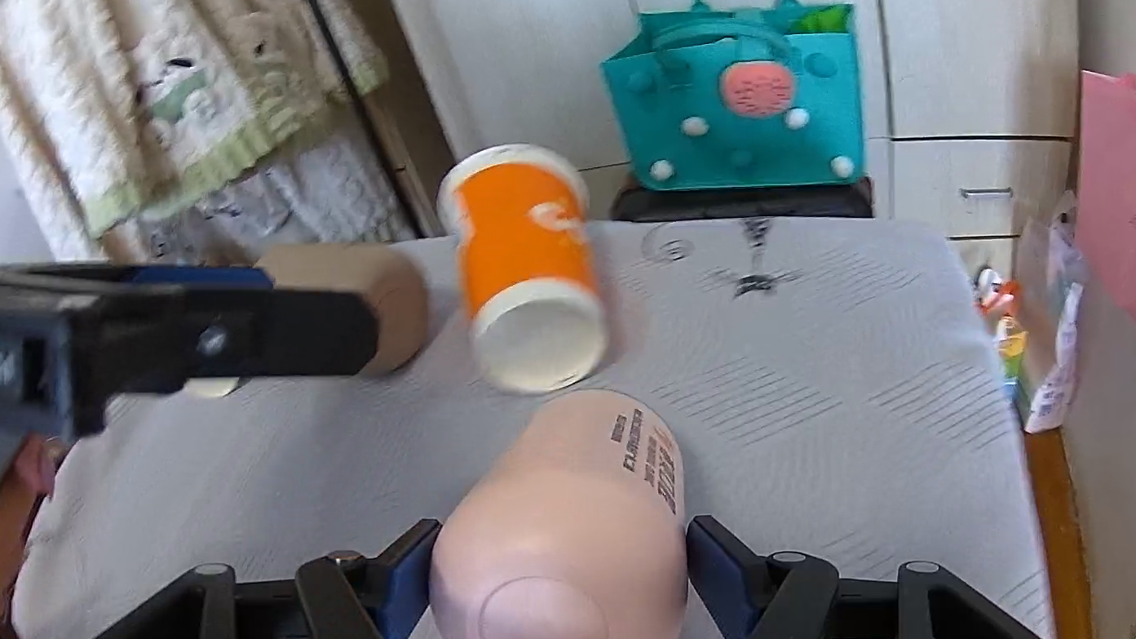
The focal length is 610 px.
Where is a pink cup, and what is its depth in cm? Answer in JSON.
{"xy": [557, 592], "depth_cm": 10.9}
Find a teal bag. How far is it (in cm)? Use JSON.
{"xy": [743, 99], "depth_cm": 58.8}
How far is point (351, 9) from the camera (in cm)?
79.0
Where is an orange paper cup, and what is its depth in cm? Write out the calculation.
Location: (512, 201)
Endpoints: (462, 284), (590, 251)
Size in pixels = √((590 − 462)² + (284 − 251)²) = 132 px
Actual size ≈ 6.6 cm
Depth = focal length × actual size / size in pixels = 610 × 6.6 / 132 = 30.5 cm
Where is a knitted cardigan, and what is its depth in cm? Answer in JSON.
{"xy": [149, 43], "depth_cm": 54.0}
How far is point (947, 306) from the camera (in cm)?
26.8
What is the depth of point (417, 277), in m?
0.341
